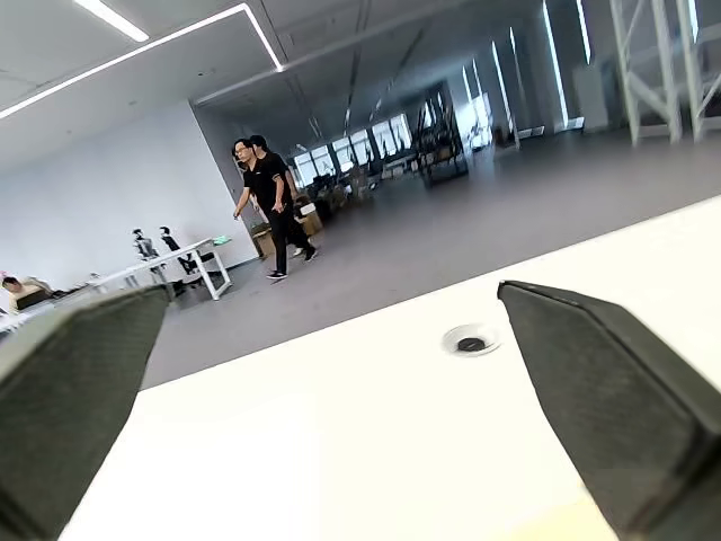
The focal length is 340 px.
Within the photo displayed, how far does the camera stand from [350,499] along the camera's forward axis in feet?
0.814

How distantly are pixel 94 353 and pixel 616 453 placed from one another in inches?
3.90

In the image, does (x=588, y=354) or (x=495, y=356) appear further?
(x=495, y=356)

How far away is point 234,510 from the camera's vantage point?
0.278 meters

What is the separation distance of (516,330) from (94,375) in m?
0.097

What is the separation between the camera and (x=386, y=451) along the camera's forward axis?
11.09 inches

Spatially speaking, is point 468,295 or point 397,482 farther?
point 468,295

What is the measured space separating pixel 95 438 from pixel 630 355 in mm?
100

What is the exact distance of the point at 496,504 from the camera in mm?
209

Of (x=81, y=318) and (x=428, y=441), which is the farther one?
(x=428, y=441)

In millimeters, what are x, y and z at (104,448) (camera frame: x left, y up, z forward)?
(54, -34, 72)

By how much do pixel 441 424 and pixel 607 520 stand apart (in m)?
0.240

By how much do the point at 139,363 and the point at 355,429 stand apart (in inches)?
10.60

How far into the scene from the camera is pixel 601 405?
0.205 ft

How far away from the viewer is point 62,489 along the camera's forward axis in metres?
0.061

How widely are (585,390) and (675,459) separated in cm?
1.8

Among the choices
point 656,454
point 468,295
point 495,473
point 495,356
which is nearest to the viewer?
point 656,454

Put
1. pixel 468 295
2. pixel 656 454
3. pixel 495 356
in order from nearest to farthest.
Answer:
pixel 656 454 → pixel 495 356 → pixel 468 295

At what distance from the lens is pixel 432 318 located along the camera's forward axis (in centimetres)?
49.1

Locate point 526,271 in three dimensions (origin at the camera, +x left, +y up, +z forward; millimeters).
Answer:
(-260, 24, 531)

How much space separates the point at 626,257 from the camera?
45.6 centimetres

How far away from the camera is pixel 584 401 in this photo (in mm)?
67

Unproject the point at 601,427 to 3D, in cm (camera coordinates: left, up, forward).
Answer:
(-4.5, -2.6, 6.3)
